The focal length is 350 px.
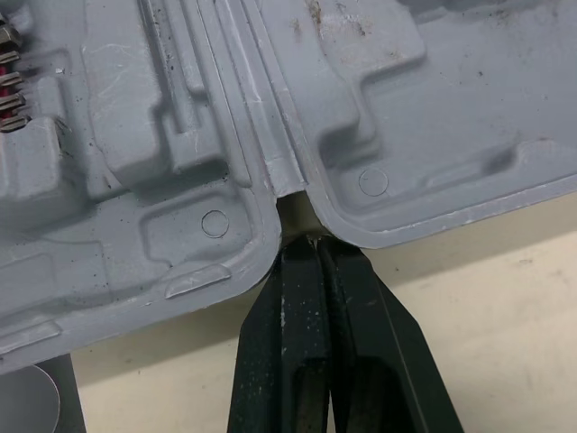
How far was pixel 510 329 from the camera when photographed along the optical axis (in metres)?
0.096

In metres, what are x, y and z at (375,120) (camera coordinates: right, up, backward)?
(0.025, 0.028, -0.101)

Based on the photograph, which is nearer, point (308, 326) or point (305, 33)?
point (308, 326)

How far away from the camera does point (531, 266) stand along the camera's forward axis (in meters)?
0.098

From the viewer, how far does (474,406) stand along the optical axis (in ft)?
0.303

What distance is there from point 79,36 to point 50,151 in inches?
1.72

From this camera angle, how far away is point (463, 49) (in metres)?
0.104

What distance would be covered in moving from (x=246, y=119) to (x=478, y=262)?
0.247ft

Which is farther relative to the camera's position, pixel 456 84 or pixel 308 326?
pixel 456 84

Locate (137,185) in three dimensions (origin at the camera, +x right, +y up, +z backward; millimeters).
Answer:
(-42, 10, -98)

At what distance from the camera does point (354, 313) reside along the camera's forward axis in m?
0.064

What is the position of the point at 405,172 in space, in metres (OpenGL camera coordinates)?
(0.033, 0.013, -0.097)

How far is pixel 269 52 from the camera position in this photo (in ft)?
0.314

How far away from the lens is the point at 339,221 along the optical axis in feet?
0.265

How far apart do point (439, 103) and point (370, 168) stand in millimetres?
29

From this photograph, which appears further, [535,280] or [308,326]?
[535,280]

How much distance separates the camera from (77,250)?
101mm

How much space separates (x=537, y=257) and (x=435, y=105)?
0.171 ft

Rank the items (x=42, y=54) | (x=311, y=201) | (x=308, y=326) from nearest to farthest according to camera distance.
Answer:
1. (x=308, y=326)
2. (x=311, y=201)
3. (x=42, y=54)

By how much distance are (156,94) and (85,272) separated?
5.4 cm

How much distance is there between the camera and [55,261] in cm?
10.1

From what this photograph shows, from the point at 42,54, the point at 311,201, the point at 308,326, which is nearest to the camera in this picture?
the point at 308,326
